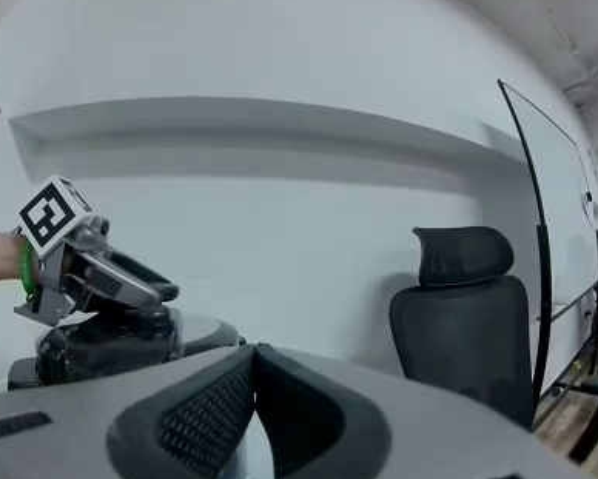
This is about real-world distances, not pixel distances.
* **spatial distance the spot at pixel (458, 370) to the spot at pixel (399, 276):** 13 inches
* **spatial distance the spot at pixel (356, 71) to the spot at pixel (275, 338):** 32 inches
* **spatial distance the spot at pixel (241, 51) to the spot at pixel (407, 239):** 31 inches
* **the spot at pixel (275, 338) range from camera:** 24 inches
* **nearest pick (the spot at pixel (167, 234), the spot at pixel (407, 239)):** The spot at pixel (167, 234)
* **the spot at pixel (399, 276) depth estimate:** 30 inches
